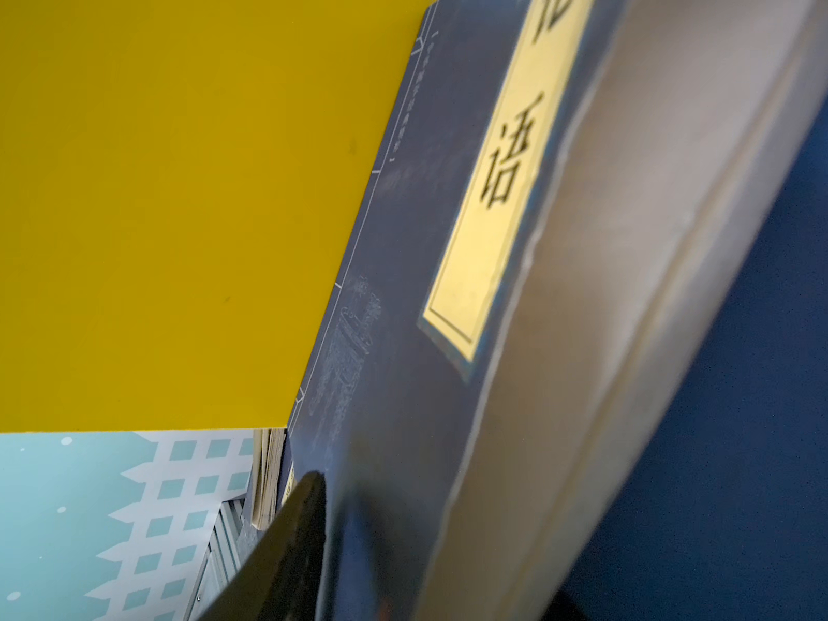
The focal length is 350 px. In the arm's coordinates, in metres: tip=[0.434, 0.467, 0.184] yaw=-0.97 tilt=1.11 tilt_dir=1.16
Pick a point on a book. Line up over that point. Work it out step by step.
Book: pixel (538, 113)
Spot straight below the gripper: (389, 495)
Gap right in the image ≈ 0.062 m
Gap up in the image ≈ 0.066 m
Image right, in the arm's axes = (cos(yaw), sin(yaw)) = (cos(-0.97), sin(-0.97)) = (0.565, -0.825)
Image up, in the arm's axes = (-sin(yaw), cos(yaw)) = (0.825, 0.565)
Move = gap right * image right + gap up * image up = 0.062 * (0.565, -0.825) + 0.066 * (0.825, 0.565) = (0.089, -0.014) m
New position = tip + move = (0.434, 0.467) + (0.089, -0.014) = (0.523, 0.453) m
Distance to move = sqrt(0.089^2 + (-0.014)^2) = 0.090 m
Already lined up (within 0.02 m)? 0.090 >= 0.02, so no
